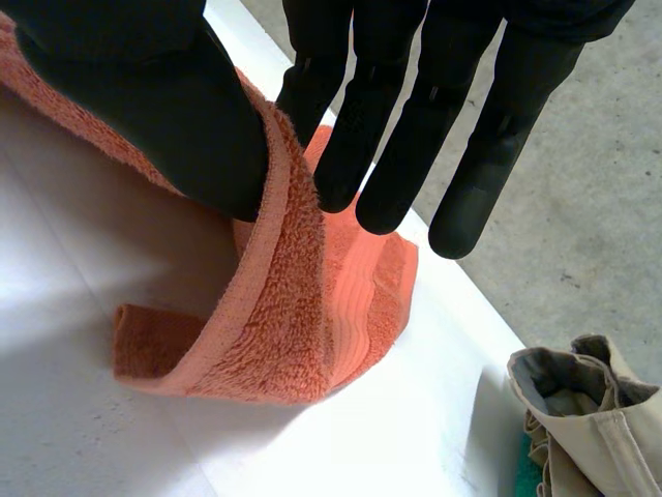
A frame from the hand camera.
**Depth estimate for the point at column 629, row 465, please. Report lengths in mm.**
Approximately 199 mm.

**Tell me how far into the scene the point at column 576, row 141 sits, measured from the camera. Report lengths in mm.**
Approximately 542 mm.

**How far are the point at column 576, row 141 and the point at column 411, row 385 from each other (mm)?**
Approximately 441 mm.

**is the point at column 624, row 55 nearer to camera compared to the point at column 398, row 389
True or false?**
False.

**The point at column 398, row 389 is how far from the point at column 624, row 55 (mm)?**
Approximately 520 mm.

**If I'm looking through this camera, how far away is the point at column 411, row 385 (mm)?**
Approximately 295 mm.

